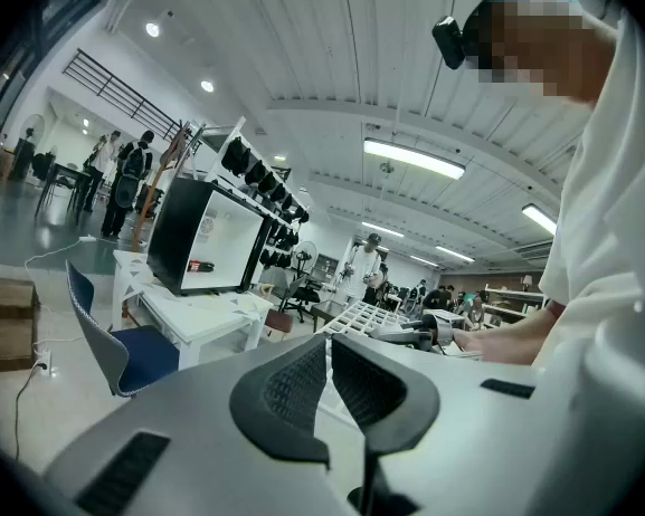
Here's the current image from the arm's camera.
closer to viewer the surface at (345, 378) vs the surface at (368, 163)	The surface at (345, 378)
depth of the surface at (405, 130)	1.4m
sensor-to-surface at (268, 181) distance	1.7m
